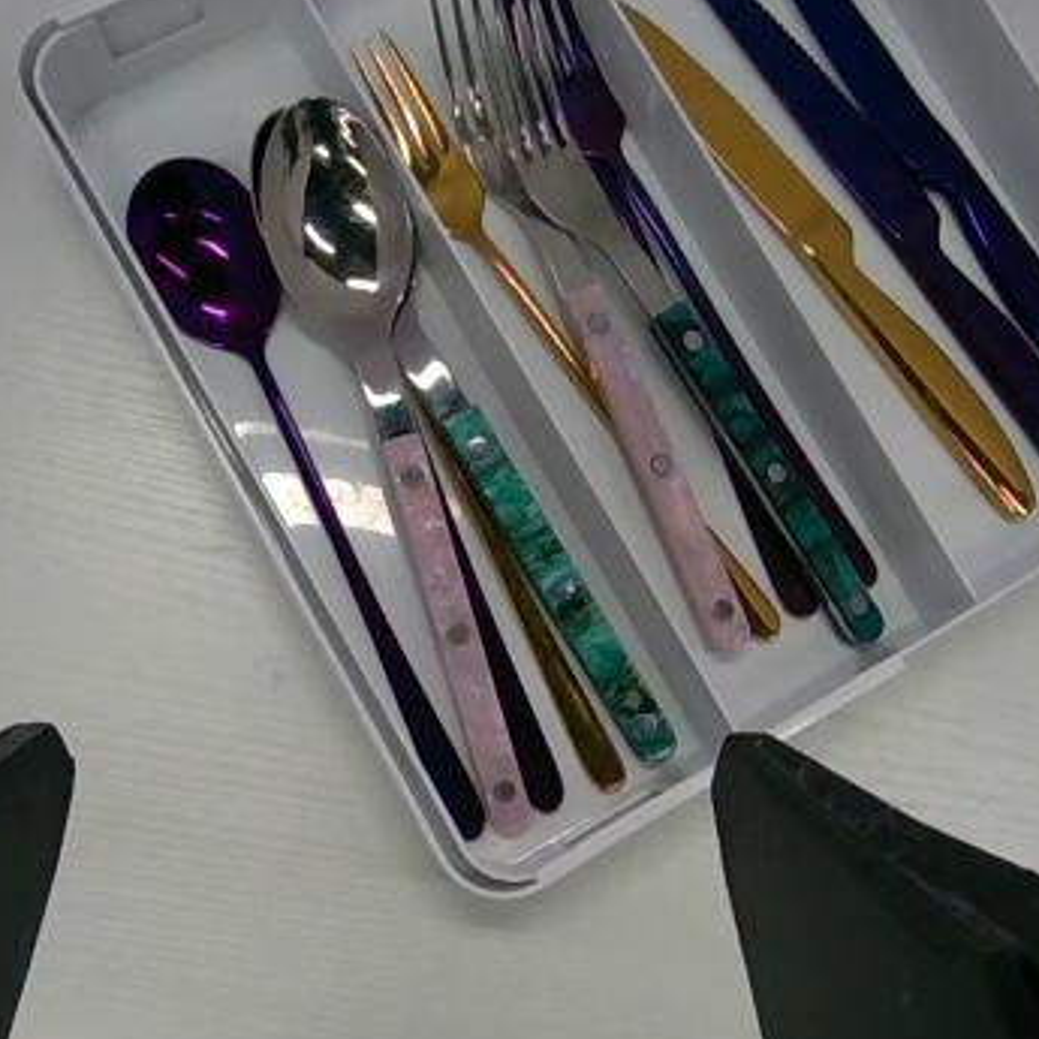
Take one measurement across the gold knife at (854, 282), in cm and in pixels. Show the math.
Actual size ≈ 19.8 cm
Opposite edges: (638, 10), (1031, 505)
Size in the image = √((1031 - 638)² + (505 - 10)²) = 632 px
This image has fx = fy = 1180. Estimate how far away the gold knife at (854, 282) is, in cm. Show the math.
Depth = focal length × actual size / size in the image = 1180 × 19.8 / 632 = 37.0 cm
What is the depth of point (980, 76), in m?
0.367
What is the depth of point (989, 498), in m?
0.361
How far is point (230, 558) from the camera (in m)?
0.343
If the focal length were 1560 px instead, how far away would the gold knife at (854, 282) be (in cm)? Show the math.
Depth = focal length × actual size / size in the image = 1560 × 19.8 / 632 = 48.9 cm
